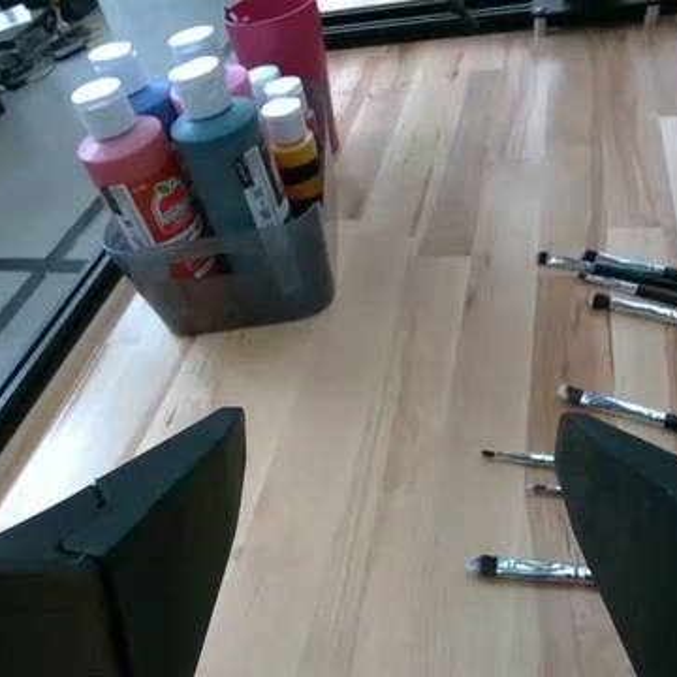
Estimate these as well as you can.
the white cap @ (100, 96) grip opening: 1.0 in
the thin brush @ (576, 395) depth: 12.9 in
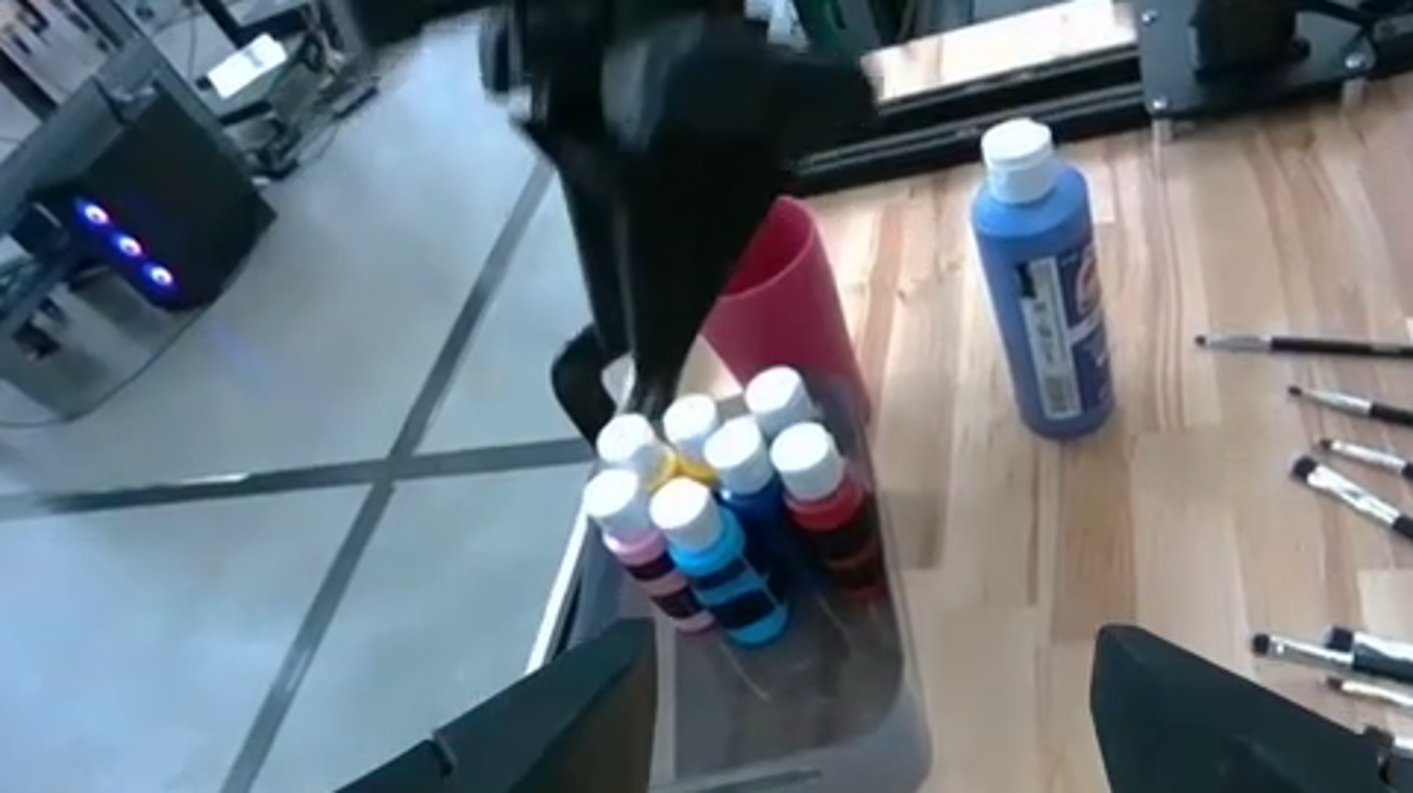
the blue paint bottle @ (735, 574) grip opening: 1.4 in
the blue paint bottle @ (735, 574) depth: 17.2 in
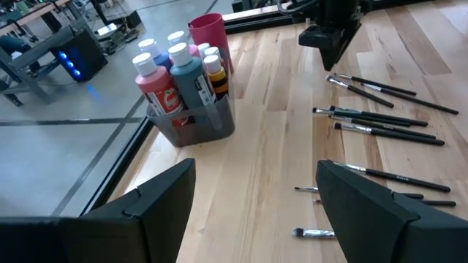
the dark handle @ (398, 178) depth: 11.2 in
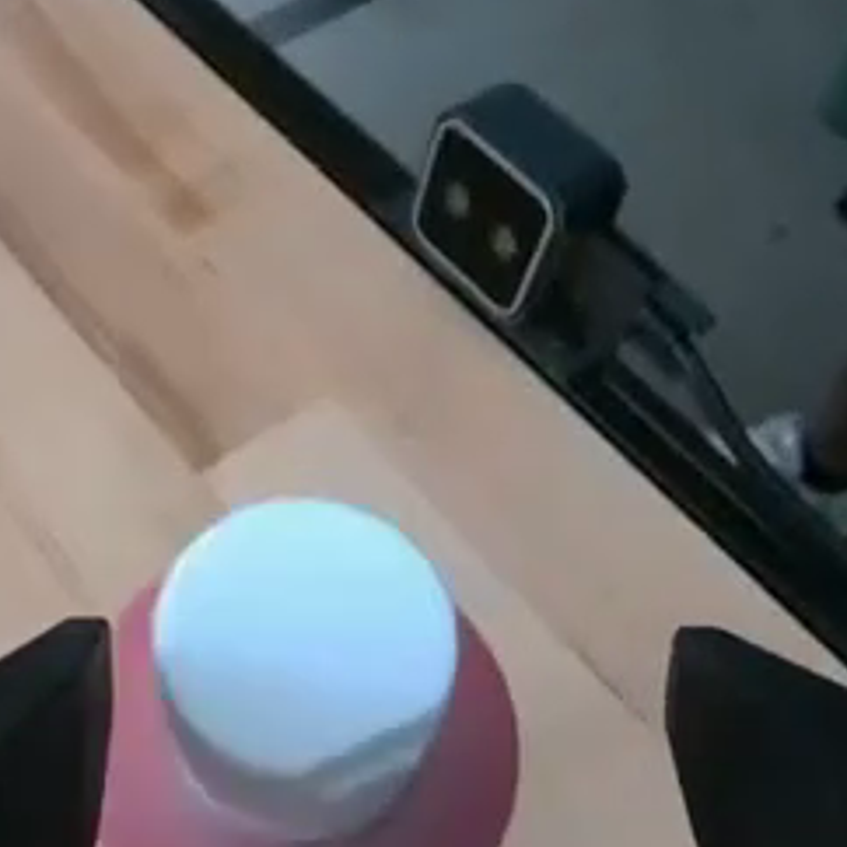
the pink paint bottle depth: 3.8 in
